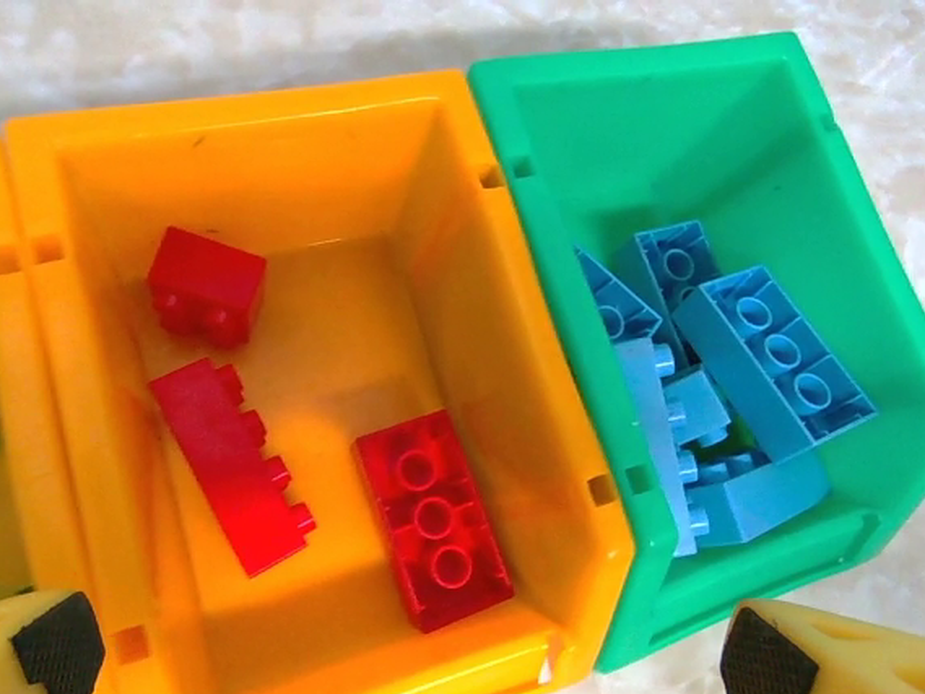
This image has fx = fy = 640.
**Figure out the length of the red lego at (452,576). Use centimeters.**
Roughly 6.3 centimetres

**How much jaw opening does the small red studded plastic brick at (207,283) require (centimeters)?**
Roughly 3.4 centimetres

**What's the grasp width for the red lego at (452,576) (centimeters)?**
Roughly 3.3 centimetres

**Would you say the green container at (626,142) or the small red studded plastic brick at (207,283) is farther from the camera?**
The green container

